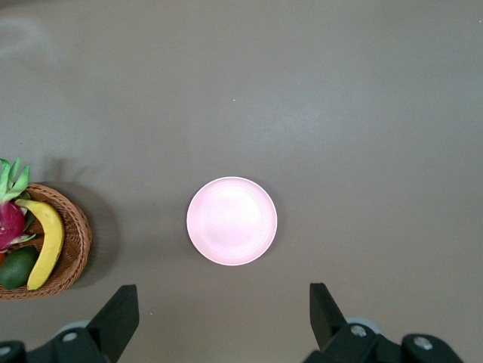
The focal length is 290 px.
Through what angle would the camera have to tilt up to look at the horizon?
Around 85 deg.
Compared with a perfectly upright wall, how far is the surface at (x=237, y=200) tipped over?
Around 89 deg.
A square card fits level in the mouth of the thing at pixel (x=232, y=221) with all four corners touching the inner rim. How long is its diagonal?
Around 0.18 m.
